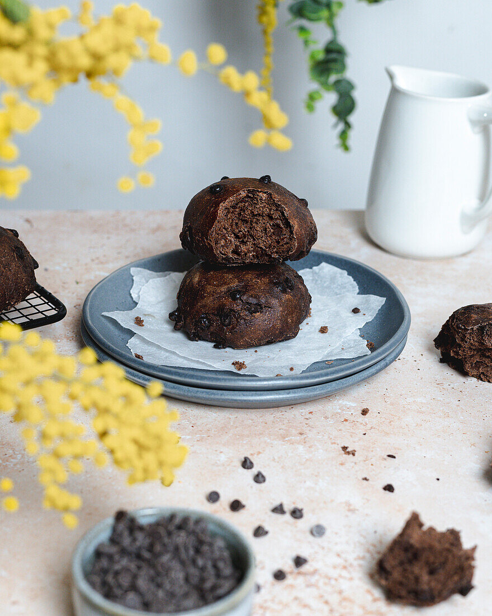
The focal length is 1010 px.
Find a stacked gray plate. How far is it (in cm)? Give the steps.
Position in the image: (239, 383)
Opposite edges: (84, 336), (403, 346)
Size in the image = √((403 − 84)² + (346 − 336)²) = 319 px
Physical size ≈ 20.1 cm
Depth = focal length × physical size ÷ size in the image = 1010 × 20.1 ÷ 319 = 63.6 cm
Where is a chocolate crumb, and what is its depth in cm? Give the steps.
Position in the image: (425, 565)
Opposite edges: (377, 565), (473, 567)
Size in the image = √((473 − 377)² + (567 − 565)²) = 96 px
Physical size ≈ 4.6 cm
Depth = focal length × physical size ÷ size in the image = 1010 × 4.6 ÷ 96 = 48.4 cm
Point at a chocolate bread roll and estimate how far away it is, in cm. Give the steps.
Position in the image: (241, 305)
Opposite edges: (169, 315), (309, 302)
Size in the image = √((309 − 169)² + (315 − 302)²) = 141 px
Physical size ≈ 9.4 cm
Depth = focal length × physical size ÷ size in the image = 1010 × 9.4 ÷ 141 = 67.3 cm
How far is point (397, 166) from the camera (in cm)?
81.4
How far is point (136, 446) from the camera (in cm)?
45.8
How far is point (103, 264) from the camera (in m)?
0.826
